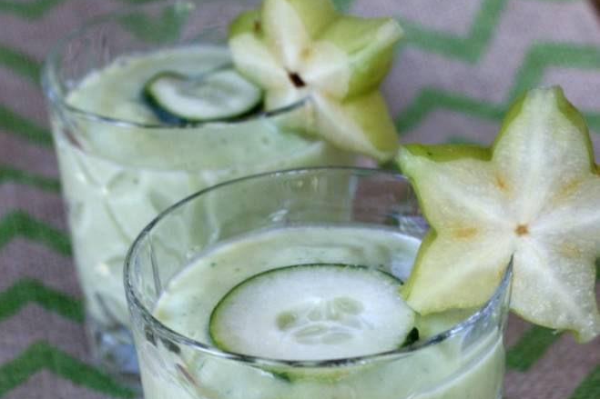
<question>The length of the glass rim at (293, 363) is what (meters)? Roughly is fine. Format: JSON</question>
<answer>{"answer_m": 0.08}</answer>
<question>Tell me how long the cucumber slice at (312, 314) is, end to end. Report lengths in meters. Roughly is fine. Format: JSON</question>
<answer>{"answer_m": 0.04}</answer>
<question>For this image, determine the depth of the cucumber slice at (312, 314). Report lengths in meters. Roughly is fine. Format: JSON</question>
<answer>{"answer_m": 0.43}</answer>
